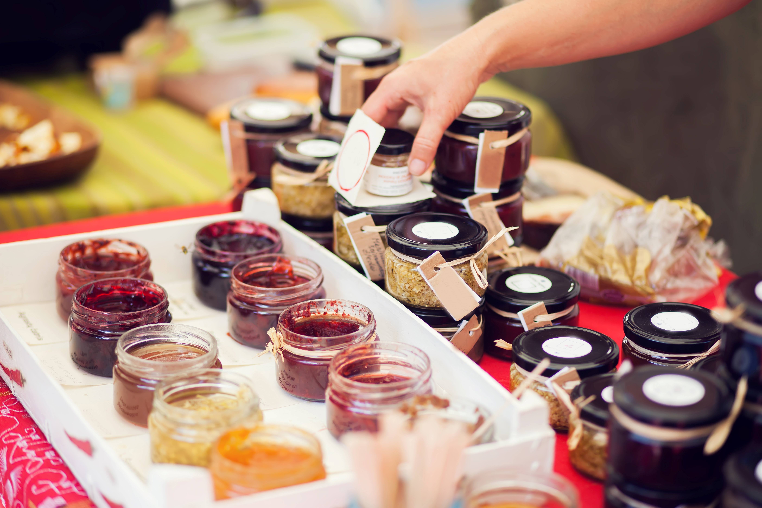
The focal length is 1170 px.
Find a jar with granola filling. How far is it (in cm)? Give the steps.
Position in the image: (561, 357)
Edge pixels: (510, 377), (615, 342)
Span in the image = sqrt((615 - 510)**2 + (377 - 342)**2) = 111 px
True span ~ 7.5 cm
Depth = focal length * true span / span in the image = 1170 * 7.5 / 111 = 79.1 cm
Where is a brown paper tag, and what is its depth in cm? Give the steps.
Position in the image: (448, 287)
Edge pixels: (425, 259), (469, 311)
Span in the image = sqrt((469 - 425)**2 + (311 - 259)**2) = 68 px
True span ~ 4.8 cm
Depth = focal length * true span / span in the image = 1170 * 4.8 / 68 = 82.6 cm
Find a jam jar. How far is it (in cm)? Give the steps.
Position in the image: (666, 428)
Edge pixels: (646, 487), (686, 370)
Span in the image = sqrt((686 - 646)**2 + (487 - 370)**2) = 124 px
True span ~ 6.9 cm
Depth = focal length * true span / span in the image = 1170 * 6.9 / 124 = 65.1 cm
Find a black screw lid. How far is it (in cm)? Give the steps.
Position in the image: (672, 396)
Edge pixels: (614, 391), (731, 402)
Span in the image = sqrt((731 - 614)**2 + (402 - 391)**2) = 118 px
True span ~ 6.6 cm
Depth = focal length * true span / span in the image = 1170 * 6.6 / 118 = 65.4 cm
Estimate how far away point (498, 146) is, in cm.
91.4
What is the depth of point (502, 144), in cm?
91.4
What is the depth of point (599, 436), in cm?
73.1
